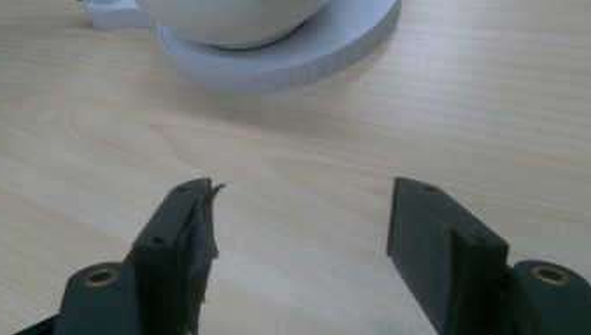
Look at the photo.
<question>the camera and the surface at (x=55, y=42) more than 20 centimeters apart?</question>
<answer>yes</answer>
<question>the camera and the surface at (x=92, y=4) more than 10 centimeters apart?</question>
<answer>yes</answer>
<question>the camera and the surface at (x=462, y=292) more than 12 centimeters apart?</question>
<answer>no</answer>
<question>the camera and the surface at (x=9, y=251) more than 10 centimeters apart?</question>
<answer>yes</answer>
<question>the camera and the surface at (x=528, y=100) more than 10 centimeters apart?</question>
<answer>yes</answer>
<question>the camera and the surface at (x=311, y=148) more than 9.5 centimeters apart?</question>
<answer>yes</answer>
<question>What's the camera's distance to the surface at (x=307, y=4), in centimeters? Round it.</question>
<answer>20 centimeters</answer>
